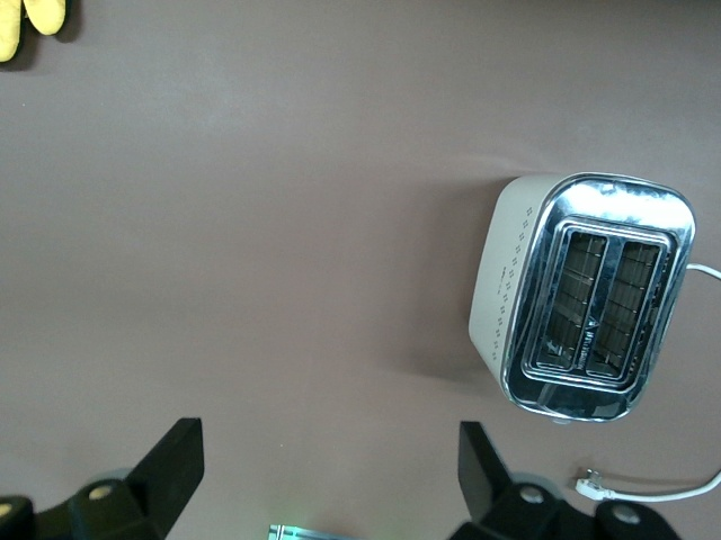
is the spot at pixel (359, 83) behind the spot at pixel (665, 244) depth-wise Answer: yes
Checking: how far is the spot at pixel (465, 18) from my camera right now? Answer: Roughly 540 mm from the viewpoint.
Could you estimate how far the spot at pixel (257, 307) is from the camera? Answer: Looks like 617 mm.
